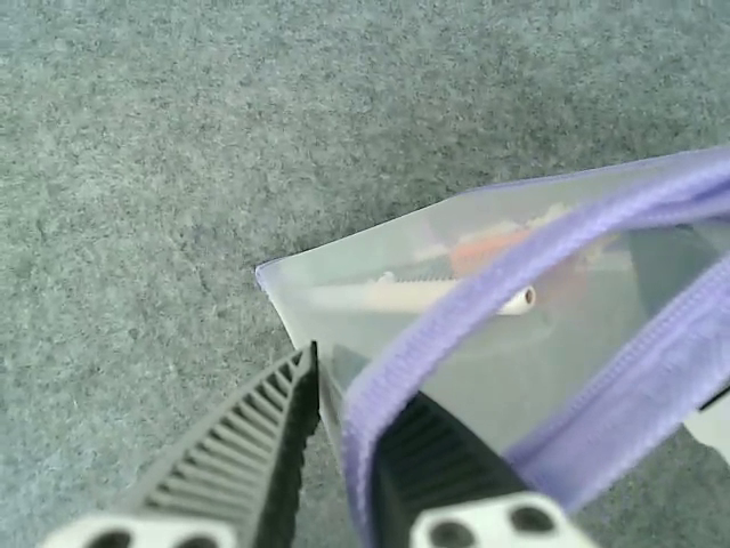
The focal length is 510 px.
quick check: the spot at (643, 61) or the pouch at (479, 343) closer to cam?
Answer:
the pouch at (479, 343)
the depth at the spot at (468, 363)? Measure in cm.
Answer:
about 28.6 centimetres
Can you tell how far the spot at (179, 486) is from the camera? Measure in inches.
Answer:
about 3.2 inches
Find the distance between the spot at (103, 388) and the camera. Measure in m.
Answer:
about 0.272 metres
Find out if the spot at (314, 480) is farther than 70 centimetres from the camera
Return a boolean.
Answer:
false
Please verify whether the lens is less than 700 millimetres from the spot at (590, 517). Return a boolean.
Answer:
true
